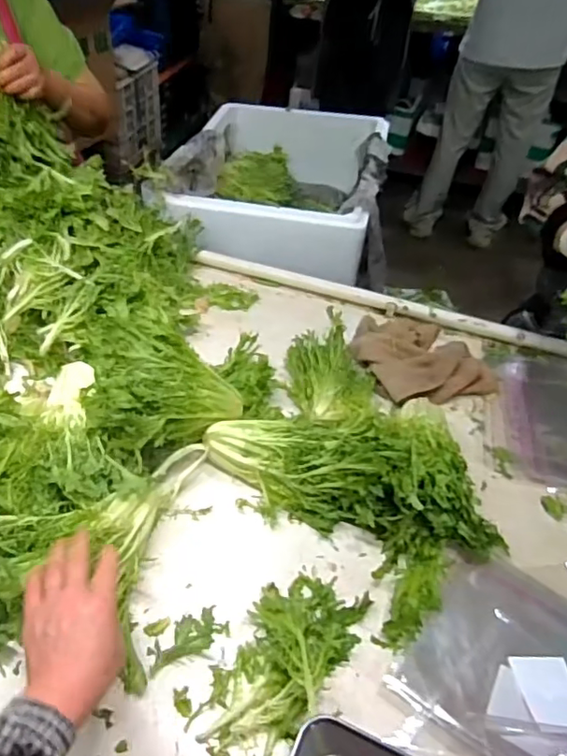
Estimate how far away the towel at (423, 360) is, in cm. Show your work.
Opposite edges: (356, 360), (484, 364)
Real size ≈ 20.1 cm
Size in pixels = √((484 - 356)² + (364 - 360)²) = 128 px
Focal length ≈ 560 px
Distance = focal length · real size / size in pixels = 560 · 20.1 / 128 = 87.9 cm
